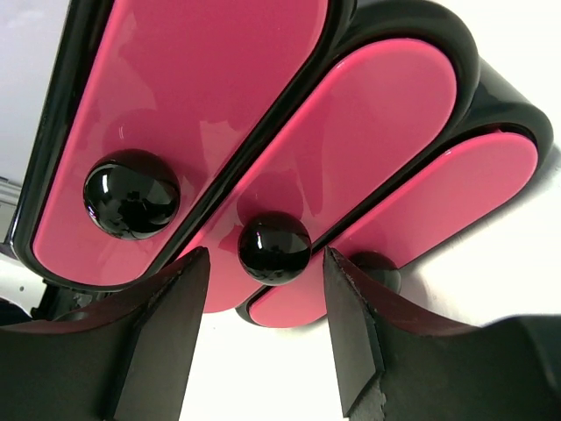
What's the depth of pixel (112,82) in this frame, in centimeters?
9.8

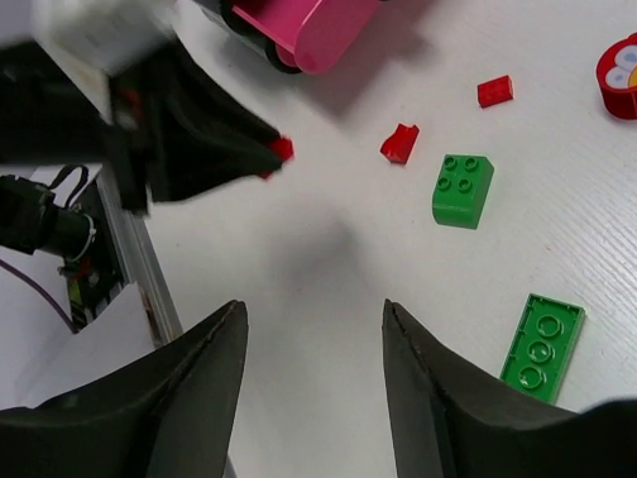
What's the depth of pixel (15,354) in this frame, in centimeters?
71.2

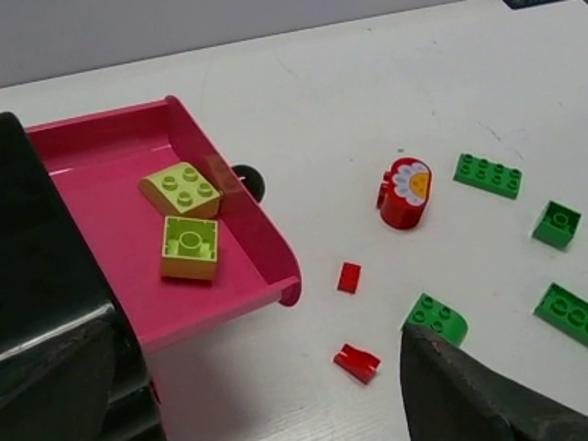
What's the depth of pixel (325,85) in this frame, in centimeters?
67.6

